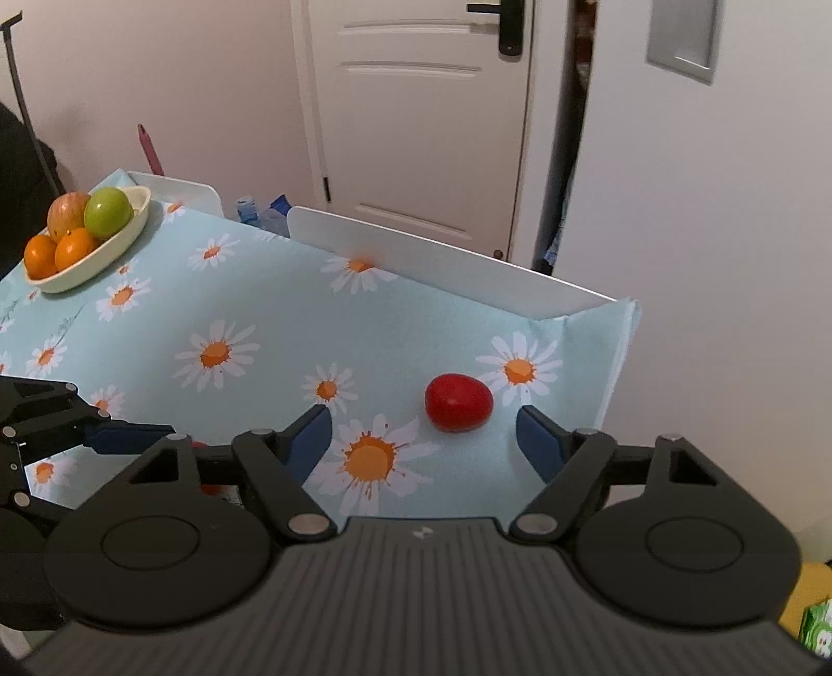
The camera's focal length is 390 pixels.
If the picture were reflected across its vertical centre line, is the green apple seen at (108, 212) then to the right or left of the oval red fruit seen at (457, 402)? Return JSON.

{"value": "right"}

Pushing the green apple seen at (108, 212) rightward: does that bring it nearer the image centre? Return JSON.

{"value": "yes"}

